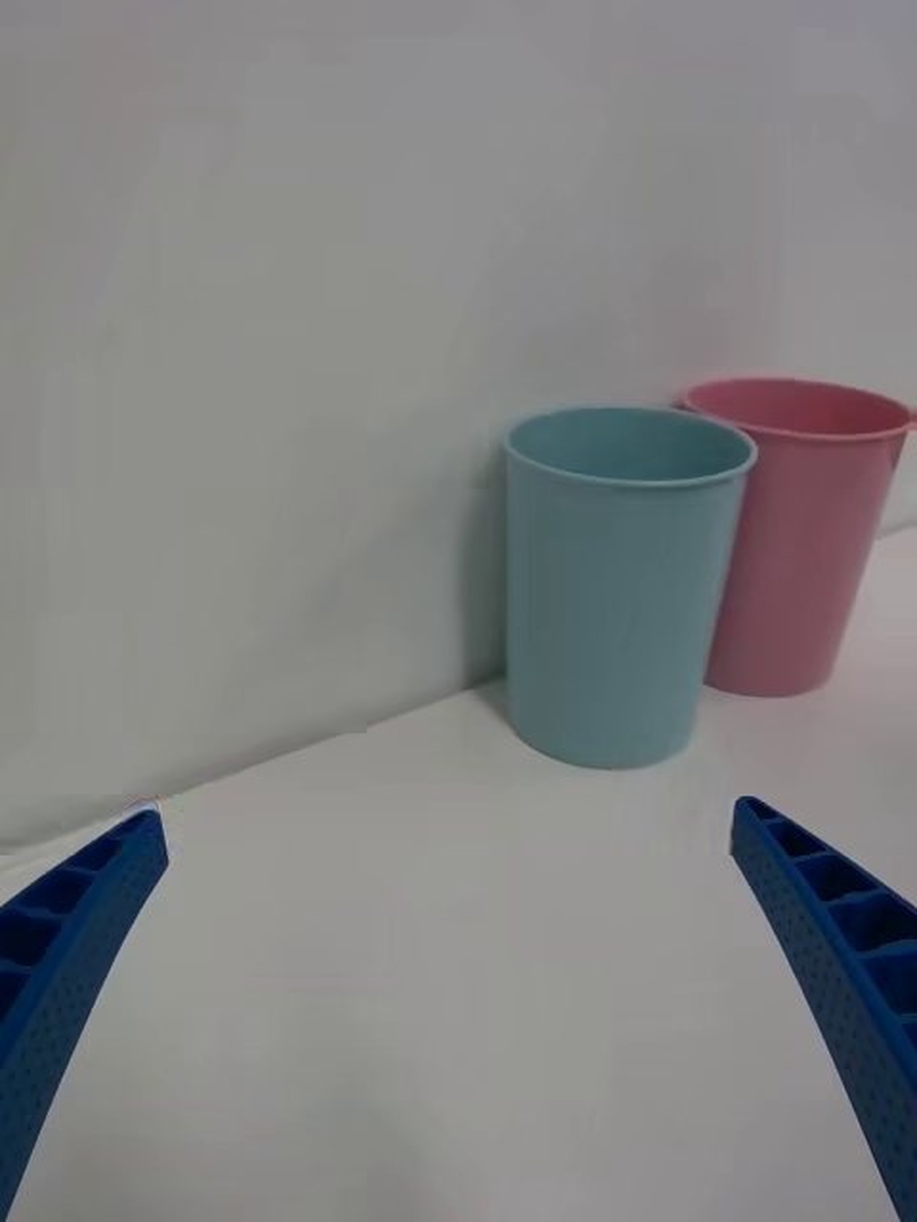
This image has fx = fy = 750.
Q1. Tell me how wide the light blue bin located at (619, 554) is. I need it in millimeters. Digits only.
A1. 143

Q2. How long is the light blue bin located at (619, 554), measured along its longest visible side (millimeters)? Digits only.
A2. 264

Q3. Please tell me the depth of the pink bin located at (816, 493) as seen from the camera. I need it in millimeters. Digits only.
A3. 526

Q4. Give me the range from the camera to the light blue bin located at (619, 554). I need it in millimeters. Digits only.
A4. 460

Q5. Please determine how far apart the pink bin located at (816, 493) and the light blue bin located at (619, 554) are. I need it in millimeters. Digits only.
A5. 174

